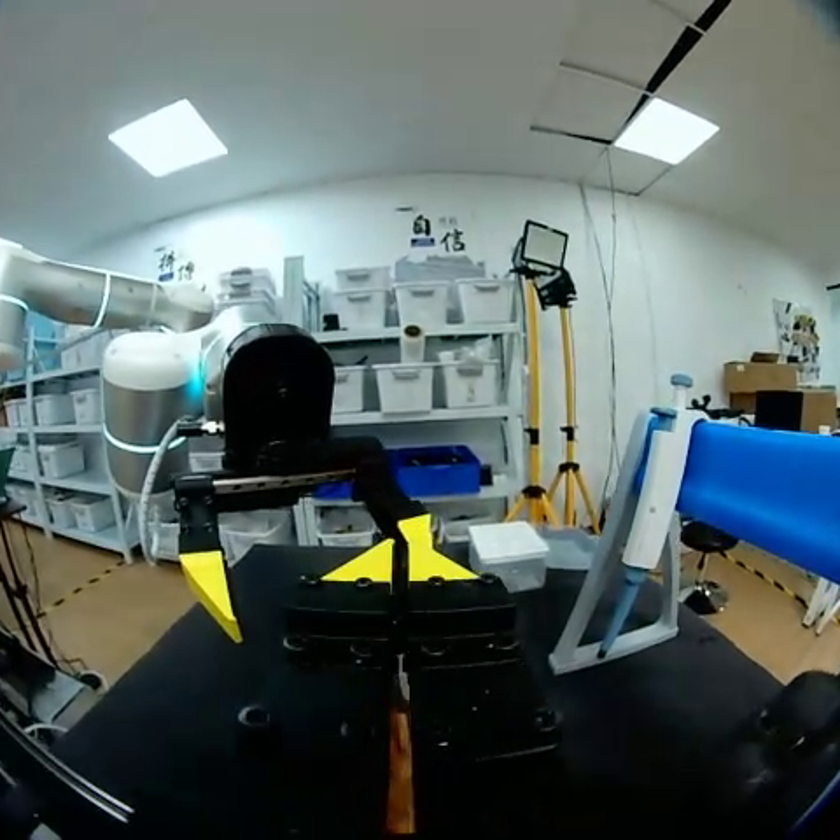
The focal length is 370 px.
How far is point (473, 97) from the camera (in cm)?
143.4
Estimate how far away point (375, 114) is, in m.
1.601
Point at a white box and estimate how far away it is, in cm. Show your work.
Pixel: (405, 385)
Edges: (378, 387), (431, 387)
Span in pixels = 431 - 378 = 53 px
Real span ~ 24.8 cm
Depth = focal length * real span / span in pixels = 370 * 24.8 / 53 = 173.1 cm
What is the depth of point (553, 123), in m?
1.583
